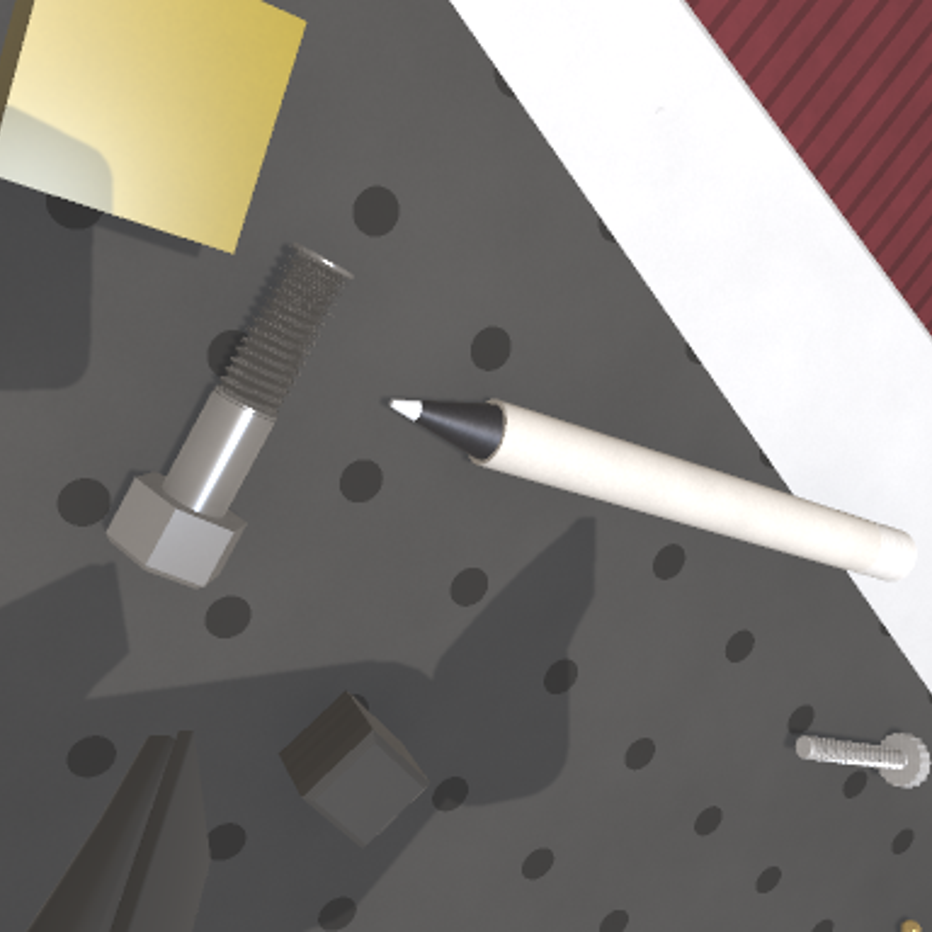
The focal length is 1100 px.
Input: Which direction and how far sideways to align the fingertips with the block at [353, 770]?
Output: I'd say 4 cm to the left.
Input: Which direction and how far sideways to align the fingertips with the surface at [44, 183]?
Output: I'd say 7 cm to the left.
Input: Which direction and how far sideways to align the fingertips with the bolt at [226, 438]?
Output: I'd say 6 cm to the left.
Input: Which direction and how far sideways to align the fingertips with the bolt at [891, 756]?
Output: I'd say 10 cm to the right.
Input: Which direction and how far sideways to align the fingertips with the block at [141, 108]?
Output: I'd say 6 cm to the left.
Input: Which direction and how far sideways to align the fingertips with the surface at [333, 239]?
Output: I'd say 4 cm to the left.
